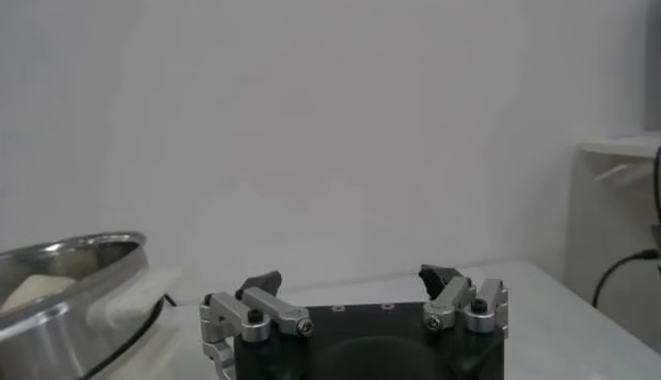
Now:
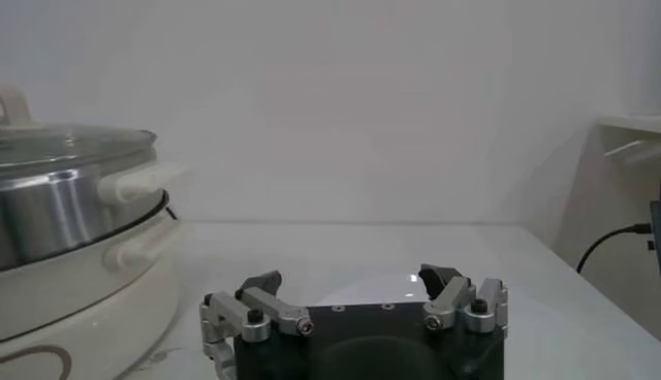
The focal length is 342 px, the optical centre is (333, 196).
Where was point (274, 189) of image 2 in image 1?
[270, 257]
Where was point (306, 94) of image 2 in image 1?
[291, 160]
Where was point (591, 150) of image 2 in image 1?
[580, 177]
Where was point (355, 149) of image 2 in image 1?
[347, 207]
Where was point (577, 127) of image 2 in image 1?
[563, 157]
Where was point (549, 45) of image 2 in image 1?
[521, 85]
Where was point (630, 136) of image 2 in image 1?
[615, 161]
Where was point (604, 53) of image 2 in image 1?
[573, 86]
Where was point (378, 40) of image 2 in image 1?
[355, 101]
